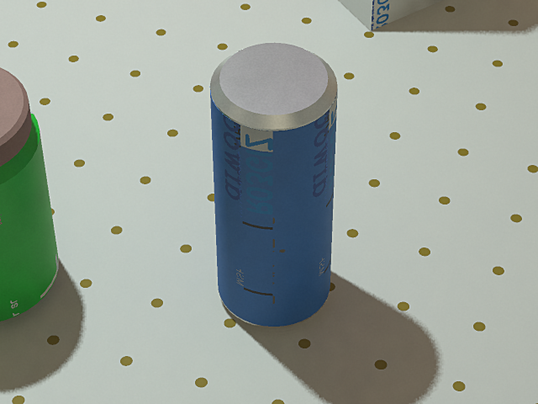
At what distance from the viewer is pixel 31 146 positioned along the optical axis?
686 mm

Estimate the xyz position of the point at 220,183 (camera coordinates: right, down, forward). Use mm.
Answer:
(-21, -8, 680)

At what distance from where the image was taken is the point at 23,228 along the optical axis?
2.297 ft

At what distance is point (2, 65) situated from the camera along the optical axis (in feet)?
2.835

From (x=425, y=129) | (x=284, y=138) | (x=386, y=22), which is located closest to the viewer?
(x=284, y=138)

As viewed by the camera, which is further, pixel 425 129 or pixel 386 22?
pixel 386 22

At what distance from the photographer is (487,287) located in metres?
0.752

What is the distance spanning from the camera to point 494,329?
734 mm

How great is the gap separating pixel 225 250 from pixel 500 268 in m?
0.141

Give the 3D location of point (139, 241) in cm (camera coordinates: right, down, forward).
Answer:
(-6.3, 1.9, 77.3)

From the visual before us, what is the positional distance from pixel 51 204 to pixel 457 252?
0.203 m

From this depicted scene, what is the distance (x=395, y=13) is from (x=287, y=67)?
23.9cm

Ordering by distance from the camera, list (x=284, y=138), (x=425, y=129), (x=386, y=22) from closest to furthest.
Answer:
(x=284, y=138) → (x=425, y=129) → (x=386, y=22)

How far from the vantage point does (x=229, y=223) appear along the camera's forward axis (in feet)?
2.268

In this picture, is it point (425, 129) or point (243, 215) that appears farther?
point (425, 129)

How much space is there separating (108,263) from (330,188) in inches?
5.26

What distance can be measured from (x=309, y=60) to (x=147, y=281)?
15.4cm

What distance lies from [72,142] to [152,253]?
0.296 ft

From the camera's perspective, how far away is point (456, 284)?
753 millimetres

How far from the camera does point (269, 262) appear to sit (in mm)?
697

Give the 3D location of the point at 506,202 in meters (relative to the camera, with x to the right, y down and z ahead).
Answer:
(0.119, 0.000, 0.791)

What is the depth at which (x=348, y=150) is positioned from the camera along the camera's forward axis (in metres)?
0.817

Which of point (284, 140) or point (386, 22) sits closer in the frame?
point (284, 140)
